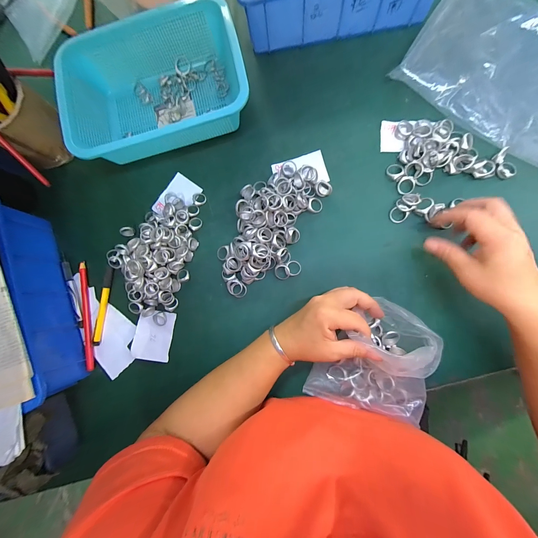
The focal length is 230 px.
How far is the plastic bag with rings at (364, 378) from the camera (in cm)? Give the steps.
Opposite edges: (312, 366), (425, 402)
Physical size across the line of sight ≈ 14.5 cm
Size in pixels = √((425 − 312)² + (402 − 366)²) = 119 px
Distance from the camera = focal length × physical size ÷ size in pixels = 230 × 14.5 ÷ 119 = 28.0 cm
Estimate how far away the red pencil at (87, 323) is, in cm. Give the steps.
Opposite edges: (82, 261), (90, 371)
Physical size across the line of sight ≈ 17.8 cm
Size in pixels = √((90 − 82)² + (371 − 261)²) = 110 px
Distance from the camera = focal length × physical size ÷ size in pixels = 230 × 17.8 ÷ 110 = 37.2 cm
